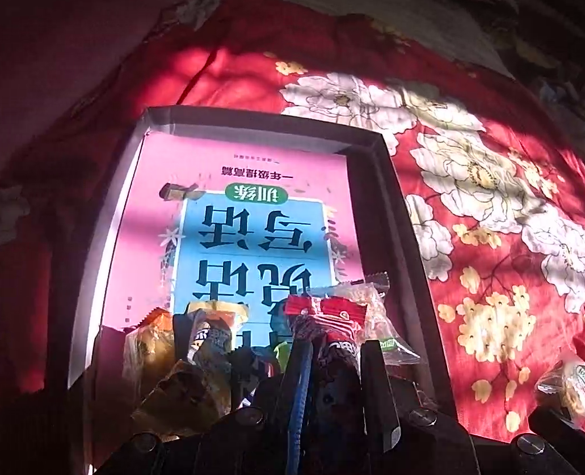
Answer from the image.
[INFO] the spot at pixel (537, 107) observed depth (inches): 20.9
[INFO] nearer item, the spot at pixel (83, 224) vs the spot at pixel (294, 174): spot at pixel (83, 224)
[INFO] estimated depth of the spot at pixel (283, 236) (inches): 10.2
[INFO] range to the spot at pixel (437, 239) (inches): 11.1
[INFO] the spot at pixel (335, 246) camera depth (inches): 10.3
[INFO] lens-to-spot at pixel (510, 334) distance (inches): 9.3
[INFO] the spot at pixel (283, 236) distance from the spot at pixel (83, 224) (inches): 6.0
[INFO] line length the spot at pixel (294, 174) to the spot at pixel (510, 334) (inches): 8.9
